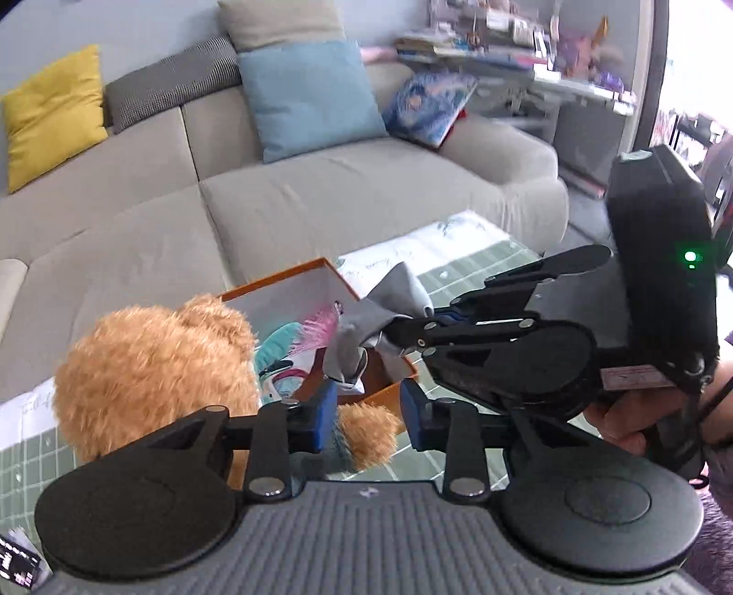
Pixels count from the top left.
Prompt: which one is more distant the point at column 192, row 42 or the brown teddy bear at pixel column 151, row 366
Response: point at column 192, row 42

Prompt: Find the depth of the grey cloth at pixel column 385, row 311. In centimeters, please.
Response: 21.1

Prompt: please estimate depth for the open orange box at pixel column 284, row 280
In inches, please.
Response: 16.7

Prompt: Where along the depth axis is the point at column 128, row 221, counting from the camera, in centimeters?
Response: 78.4

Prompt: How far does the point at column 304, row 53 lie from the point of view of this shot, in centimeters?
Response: 89.3

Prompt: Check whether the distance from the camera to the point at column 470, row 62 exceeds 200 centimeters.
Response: nope

